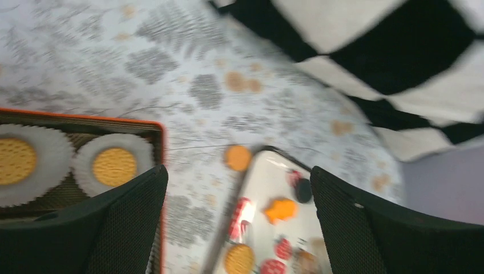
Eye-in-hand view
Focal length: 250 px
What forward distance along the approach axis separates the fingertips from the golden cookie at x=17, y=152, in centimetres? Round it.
Roughly 7 centimetres.
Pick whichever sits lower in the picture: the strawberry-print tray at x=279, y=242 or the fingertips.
The strawberry-print tray at x=279, y=242 is lower in the picture.
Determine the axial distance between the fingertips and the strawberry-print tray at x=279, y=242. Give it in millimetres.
The strawberry-print tray at x=279, y=242: 54 millimetres.
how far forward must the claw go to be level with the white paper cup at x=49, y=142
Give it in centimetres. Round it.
9 centimetres ahead.
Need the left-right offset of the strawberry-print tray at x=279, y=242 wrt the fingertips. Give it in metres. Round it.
About 0.07 metres to the right.
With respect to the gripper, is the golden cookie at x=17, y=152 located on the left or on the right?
left
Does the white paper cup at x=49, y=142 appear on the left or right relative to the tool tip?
My answer: left.
